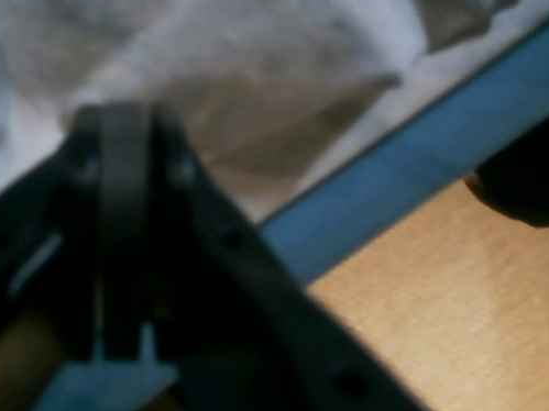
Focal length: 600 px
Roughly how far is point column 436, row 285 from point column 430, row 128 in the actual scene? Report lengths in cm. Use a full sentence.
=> The segment joining point column 436, row 285 and point column 430, row 128 has a length of 99.0 centimeters.
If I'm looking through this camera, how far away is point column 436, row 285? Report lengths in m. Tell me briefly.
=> Point column 436, row 285 sits 1.160 meters from the camera.
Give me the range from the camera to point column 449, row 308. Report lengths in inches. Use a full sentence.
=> The camera is separated from point column 449, row 308 by 46.1 inches.
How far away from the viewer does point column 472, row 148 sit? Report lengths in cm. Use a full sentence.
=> From the viewpoint of this photo, point column 472, row 148 is 21.8 centimeters away.
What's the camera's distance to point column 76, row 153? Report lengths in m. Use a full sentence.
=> The distance from the camera to point column 76, row 153 is 0.095 meters.
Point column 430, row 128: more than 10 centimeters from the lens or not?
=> yes
